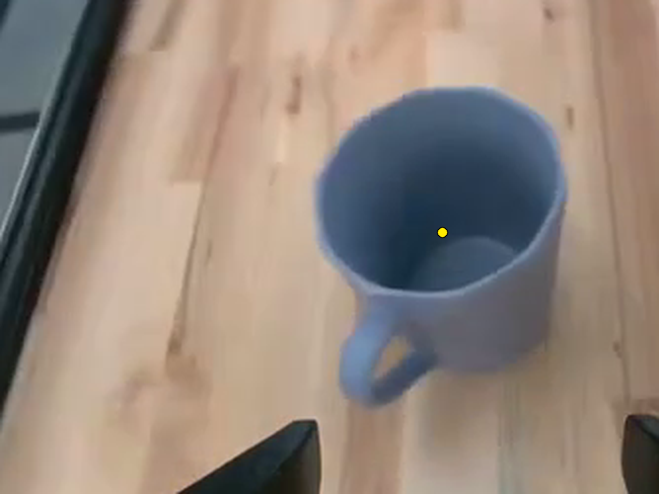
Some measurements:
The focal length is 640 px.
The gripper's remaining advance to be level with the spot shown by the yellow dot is 7.9 in.
